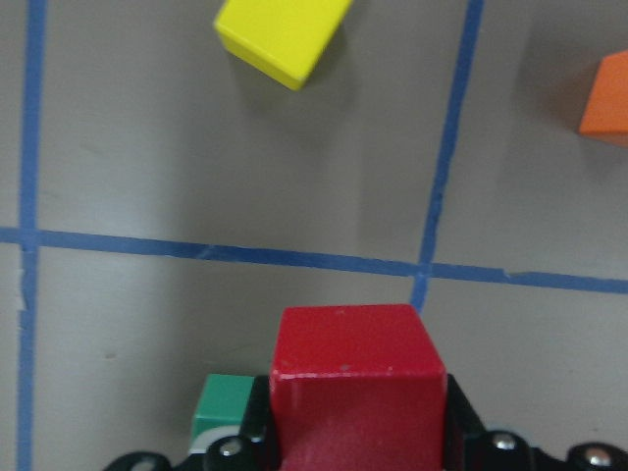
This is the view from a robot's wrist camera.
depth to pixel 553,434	33.3cm
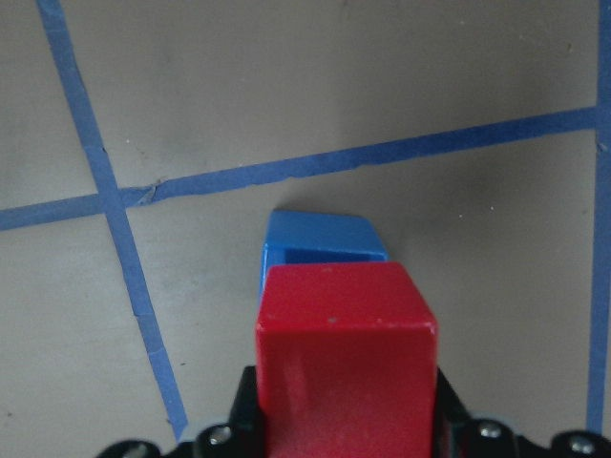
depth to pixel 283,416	12.7cm
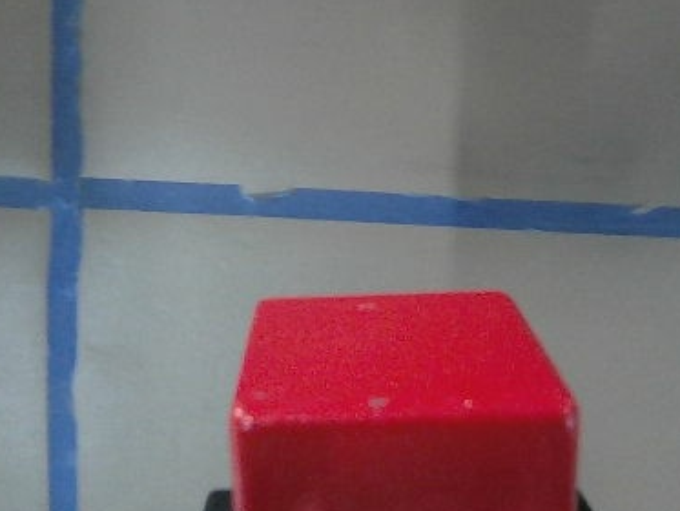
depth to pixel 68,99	25.7cm
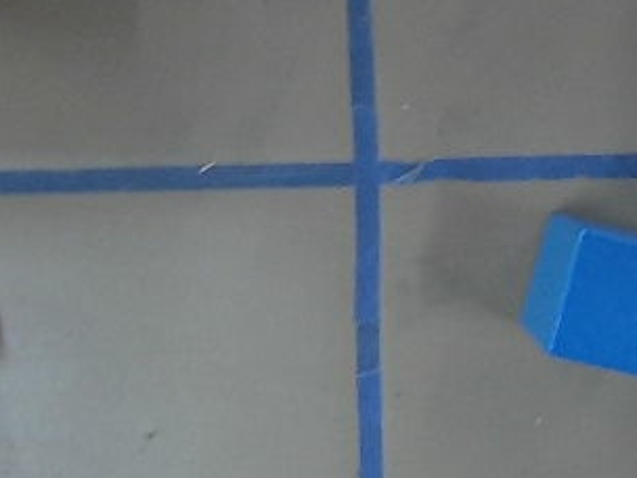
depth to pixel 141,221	39.6cm
